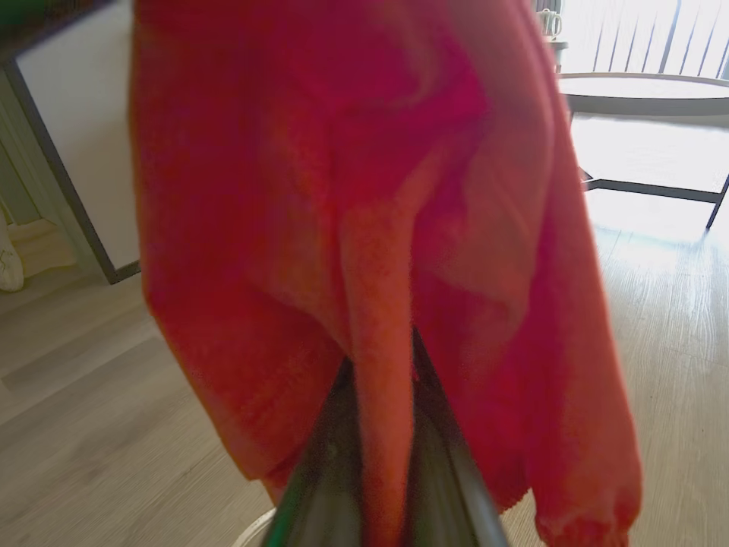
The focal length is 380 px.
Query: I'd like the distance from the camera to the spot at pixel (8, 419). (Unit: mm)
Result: ~794mm
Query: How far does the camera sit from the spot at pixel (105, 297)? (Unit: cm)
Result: ~117.4cm
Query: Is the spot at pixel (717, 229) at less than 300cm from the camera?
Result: Yes
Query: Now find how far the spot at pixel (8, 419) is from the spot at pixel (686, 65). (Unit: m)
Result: ~3.854m
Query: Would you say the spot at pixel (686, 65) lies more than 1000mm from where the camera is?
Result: Yes
